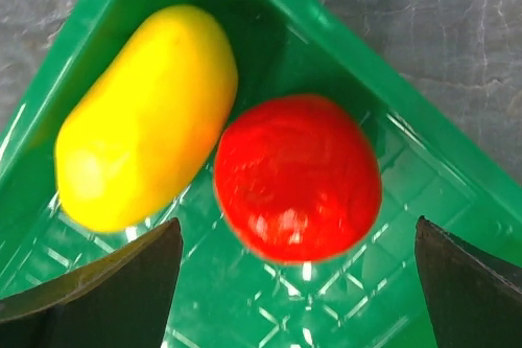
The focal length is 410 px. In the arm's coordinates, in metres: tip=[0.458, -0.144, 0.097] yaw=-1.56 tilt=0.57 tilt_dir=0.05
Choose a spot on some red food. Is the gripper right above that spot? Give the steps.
Red food: at (299, 181)
Where the gripper would land: (299, 212)
Gap right in the picture ≈ 0.000 m
Gap up in the picture ≈ 0.012 m
Picture right, in the arm's axes = (cos(yaw), sin(yaw)) = (cos(-1.56), sin(-1.56)) = (0.011, -1.000)
Picture up, in the arm's axes = (-sin(yaw), cos(yaw)) = (1.000, 0.011)
Move = gap right · picture right + gap up · picture up = 0.000 · (0.011, -1.000) + 0.012 · (1.000, 0.011) = (0.012, 0.000) m
Target = tip + move = (0.458, -0.144) + (0.012, 0.000) = (0.470, -0.144) m
Length of the move = √(0.012² + 0.000²) = 0.012 m
Lined up (within 0.02 m)? 0.012 < 0.02, so yes
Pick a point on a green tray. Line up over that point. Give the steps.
Green tray: at (327, 343)
Where the gripper would land: (299, 212)
Gap right in the picture ≈ 0.015 m
Gap up in the picture ≈ -0.120 m
Picture right, in the arm's axes = (cos(yaw), sin(yaw)) = (cos(-1.56), sin(-1.56)) = (0.011, -1.000)
Picture up, in the arm's axes = (-sin(yaw), cos(yaw)) = (1.000, 0.011)
Move = gap right · picture right + gap up · picture up = 0.015 · (0.011, -1.000) + (-0.120) · (1.000, 0.011) = (-0.120, -0.016) m
Target = tip + move = (0.458, -0.144) + (-0.120, -0.016) = (0.338, -0.160) m
Length of the move = √((-0.120)² + (-0.016)²) = 0.121 m
Already lined up (within 0.02 m)? 0.121 ≥ 0.02, so no
